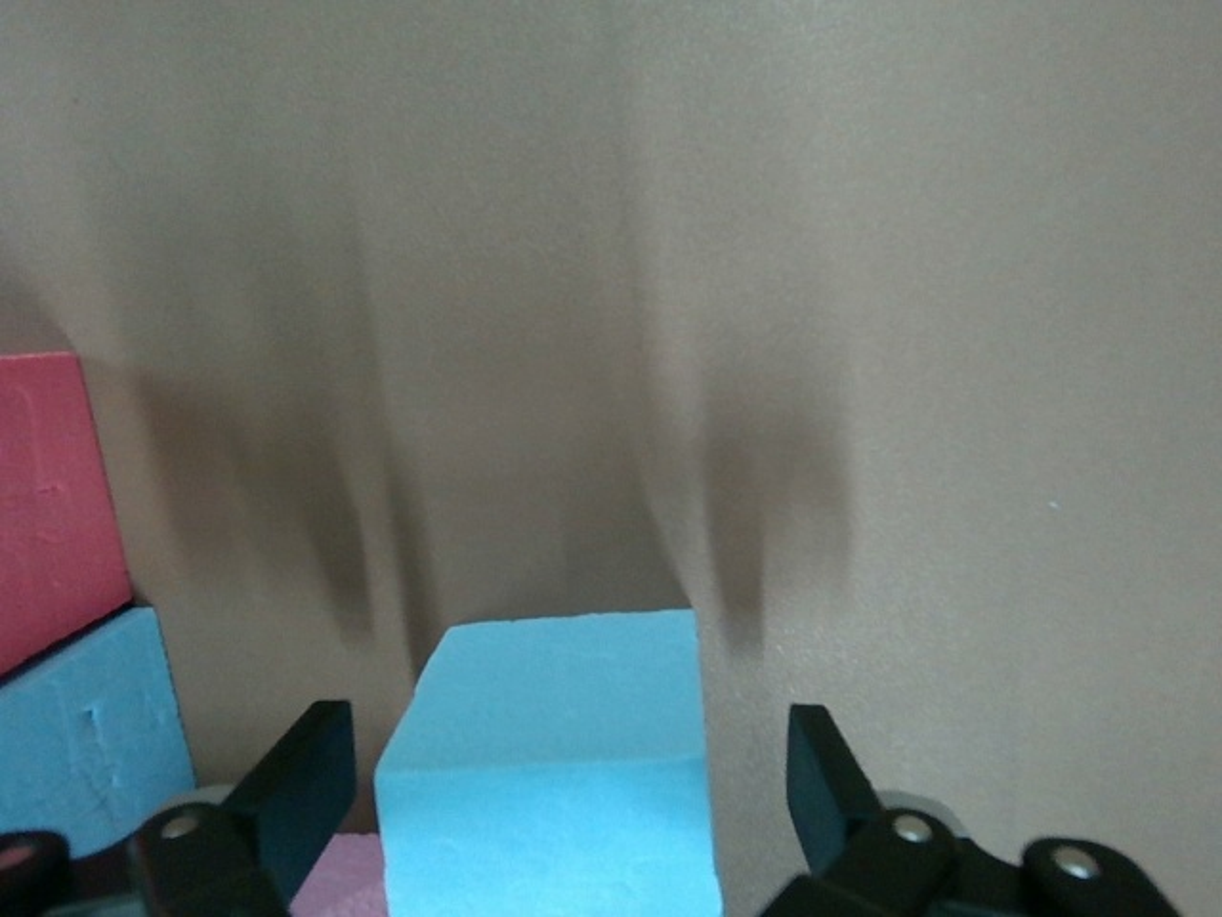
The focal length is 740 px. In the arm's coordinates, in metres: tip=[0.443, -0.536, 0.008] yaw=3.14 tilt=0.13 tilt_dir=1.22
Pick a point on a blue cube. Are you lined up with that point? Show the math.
Blue cube: pixel (545, 765)
Where the gripper would land: (570, 746)
Offset right in the image ≈ 0.001 m
Offset up in the image ≈ 0.025 m (as if seen from straight overhead; perspective puts the point's pixel below the landing spot)
Image right, in the arm's axes = (cos(yaw), sin(yaw)) = (cos(3.14), sin(3.14)) = (-1.000, 0.002)
Image up, in the arm's axes = (-sin(yaw), cos(yaw)) = (-0.002, -1.000)
Move = offset right * image right + offset up * image up = 0.001 * (-1.000, 0.002) + 0.025 * (-0.002, -1.000) = (-0.001, -0.025) m
Goal = tip + move = (0.443, -0.536) + (-0.001, -0.025) = (0.442, -0.561) m
Distance to move = sqrt((-0.001)^2 + (-0.025)^2) = 0.025 m
Lined up (within 0.02 m)? 0.025 >= 0.02, so no
